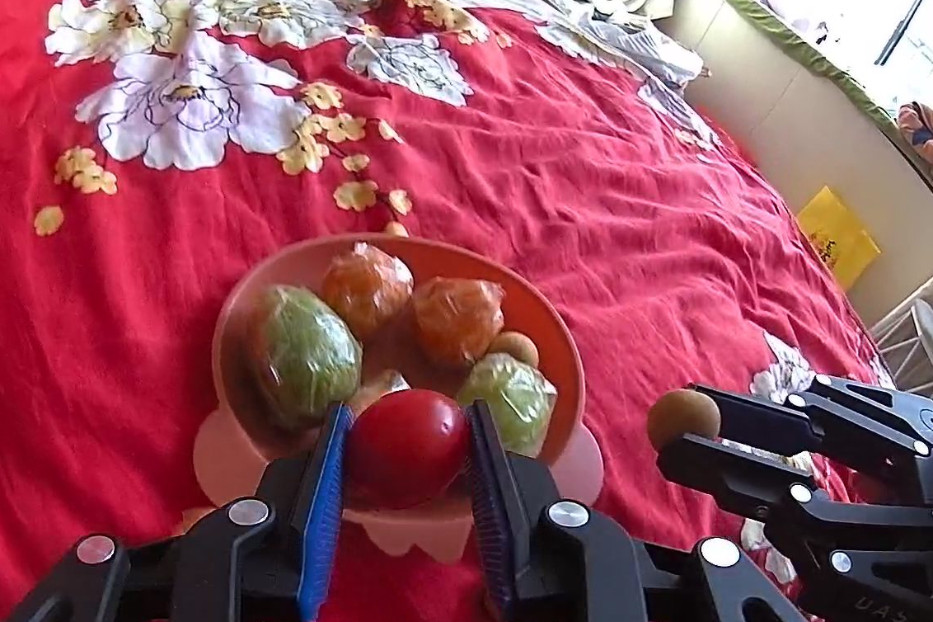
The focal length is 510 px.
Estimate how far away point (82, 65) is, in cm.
28.1
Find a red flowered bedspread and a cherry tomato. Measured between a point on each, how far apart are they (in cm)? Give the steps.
Red flowered bedspread: pixel (18, 170), depth: about 20.8 cm
Cherry tomato: pixel (407, 445), depth: about 10.4 cm
Offset in the image plane: about 22.9 cm
Depth offset = 20.8 - 10.4 = 10.4 cm
Straight-line distance = sqrt(offset in the image plane^2 + depth offset^2) = sqrt(22.9^2 + 10.4^2) = 25.2 cm
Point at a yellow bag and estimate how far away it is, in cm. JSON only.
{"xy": [828, 222], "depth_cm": 108.3}
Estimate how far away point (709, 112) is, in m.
1.504
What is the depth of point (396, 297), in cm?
20.8
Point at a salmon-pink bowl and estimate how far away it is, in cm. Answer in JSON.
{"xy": [238, 441], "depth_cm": 16.5}
